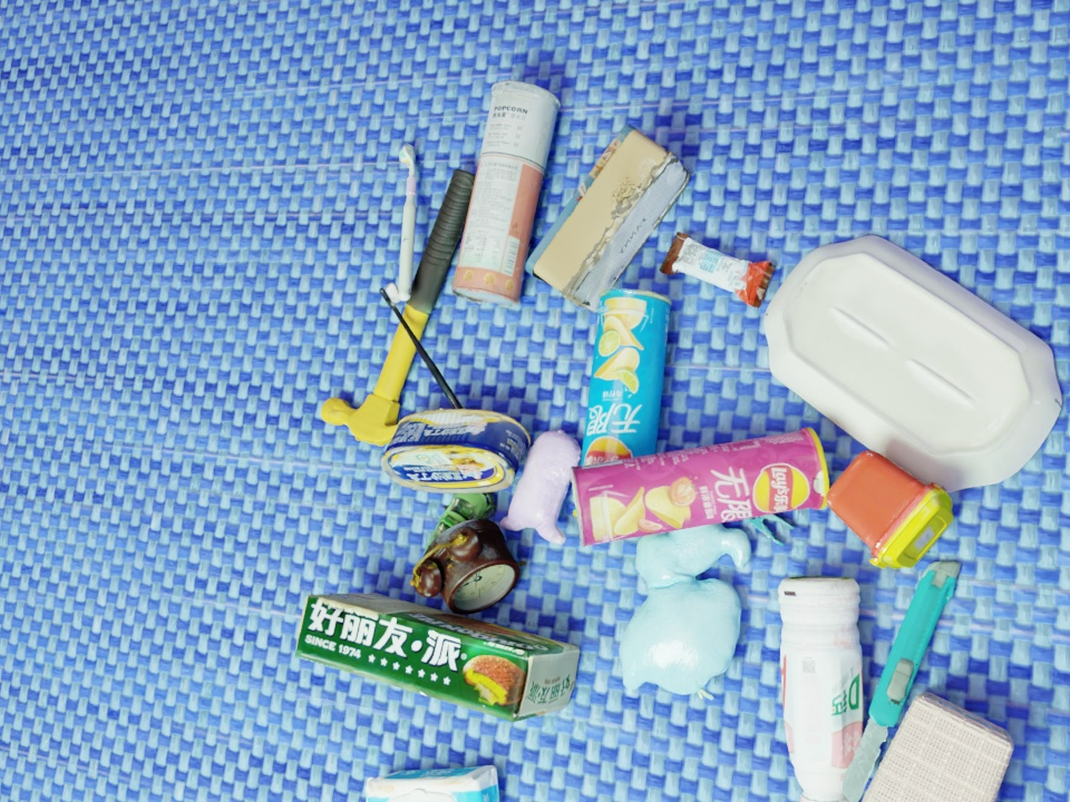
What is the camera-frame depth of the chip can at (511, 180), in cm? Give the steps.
Opposite edges: (527, 82), (481, 301)
Real size across the view ≈ 22.4 cm
Size in the image = √((527 − 481)² + (301 − 82)²) = 224 px
Focal length ≈ 1020 px
Depth = focal length × real size / size in the image = 1020 × 22.4 / 224 = 102.0 cm
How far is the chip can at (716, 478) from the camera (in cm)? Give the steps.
Opposite edges: (577, 505), (827, 465)
Real size across the view ≈ 21.5 cm
Size in the image = √((827 − 577)² + (505 − 465)²) = 253 px
Depth = focal length × real size / size in the image = 1020 × 21.5 / 253 = 86.7 cm
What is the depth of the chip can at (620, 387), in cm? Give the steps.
Opposite edges: (633, 289), (617, 461)
Real size across the view ≈ 15.9 cm
Size in the image = √((633 − 617)² + (461 − 289)²) = 173 px
Depth = focal length × real size / size in the image = 1020 × 15.9 / 173 = 93.7 cm
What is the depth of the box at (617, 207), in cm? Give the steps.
Opposite edges: (659, 144), (556, 290)
Real size across the view ≈ 17.0 cm
Size in the image = √((659 − 556)² + (290 − 144)²) = 179 px
Depth = focal length × real size / size in the image = 1020 × 17.0 / 179 = 96.9 cm
